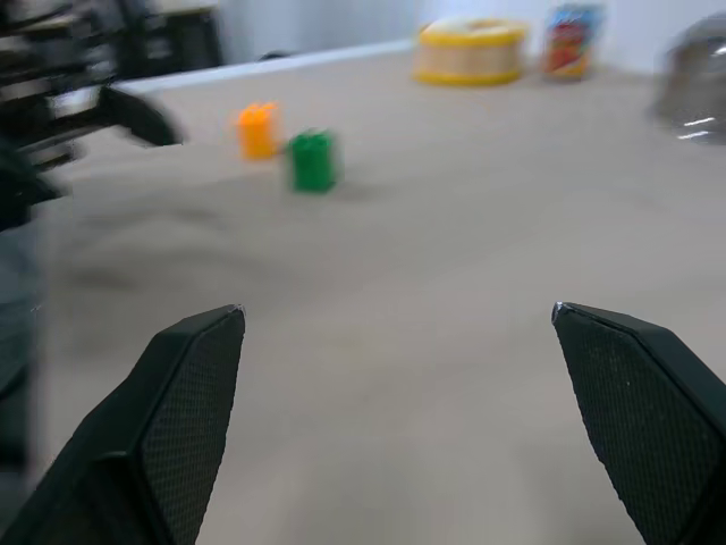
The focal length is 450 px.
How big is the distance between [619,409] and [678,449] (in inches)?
0.56

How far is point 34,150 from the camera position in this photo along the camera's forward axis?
232mm

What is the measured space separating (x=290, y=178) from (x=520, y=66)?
472 millimetres

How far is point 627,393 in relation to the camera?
75 millimetres

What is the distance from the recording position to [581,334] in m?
0.091

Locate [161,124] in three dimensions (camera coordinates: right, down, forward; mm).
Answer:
(-115, -88, 263)

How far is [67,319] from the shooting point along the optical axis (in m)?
0.239

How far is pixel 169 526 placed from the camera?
62 mm

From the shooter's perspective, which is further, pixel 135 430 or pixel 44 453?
pixel 44 453

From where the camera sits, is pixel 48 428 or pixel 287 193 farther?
pixel 287 193

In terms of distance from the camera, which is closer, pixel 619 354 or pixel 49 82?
pixel 619 354

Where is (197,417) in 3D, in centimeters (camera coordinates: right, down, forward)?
(-2.6, 2.3, 7.2)

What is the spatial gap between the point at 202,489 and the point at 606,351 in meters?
0.074

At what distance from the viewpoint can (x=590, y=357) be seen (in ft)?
0.288

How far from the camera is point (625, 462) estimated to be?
75 mm

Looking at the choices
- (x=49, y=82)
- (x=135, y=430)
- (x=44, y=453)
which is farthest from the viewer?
(x=49, y=82)

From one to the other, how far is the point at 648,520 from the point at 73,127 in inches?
11.74

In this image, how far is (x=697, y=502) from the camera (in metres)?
0.060

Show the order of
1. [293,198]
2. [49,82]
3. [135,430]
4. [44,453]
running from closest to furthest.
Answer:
1. [135,430]
2. [44,453]
3. [49,82]
4. [293,198]

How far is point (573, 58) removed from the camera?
0.597 meters

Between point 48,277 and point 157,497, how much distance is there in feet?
0.888

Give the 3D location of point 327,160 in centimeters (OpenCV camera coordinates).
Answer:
(-2.2, -8.5, 33.9)

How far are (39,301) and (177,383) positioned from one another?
0.245 metres
